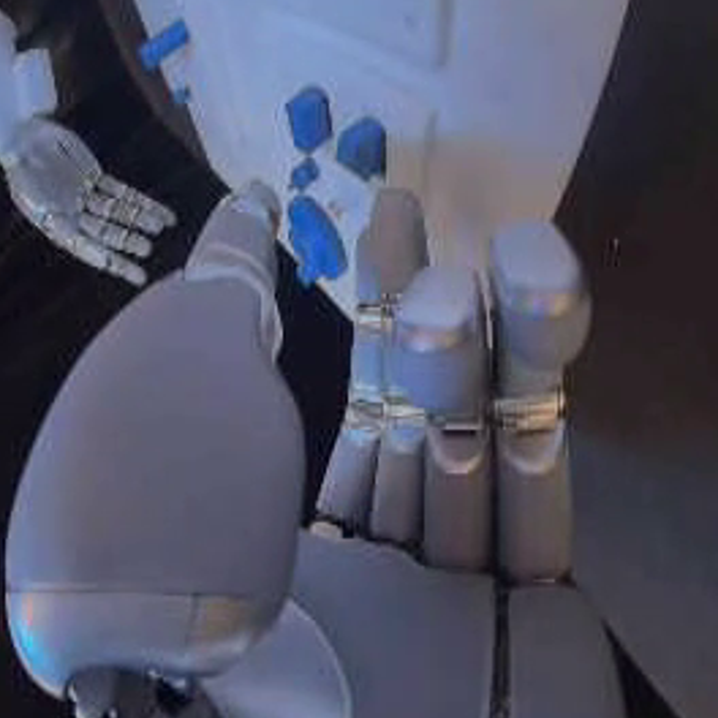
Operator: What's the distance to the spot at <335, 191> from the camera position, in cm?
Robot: It's 21.4 centimeters away.
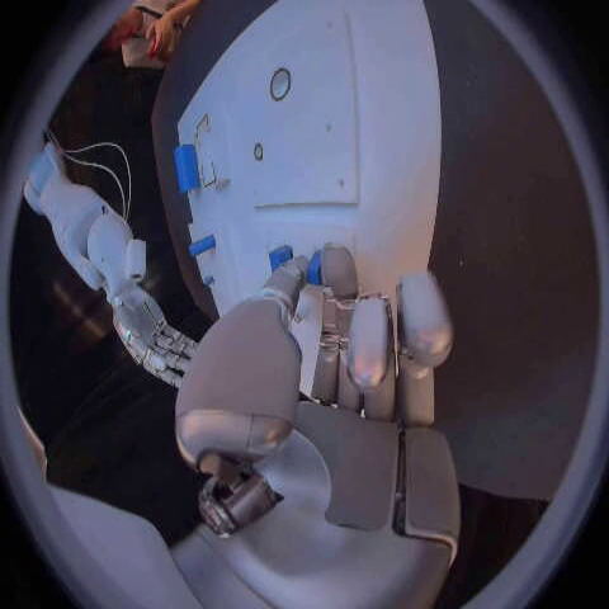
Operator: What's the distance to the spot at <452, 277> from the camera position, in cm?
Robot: It's 9.0 centimeters away.
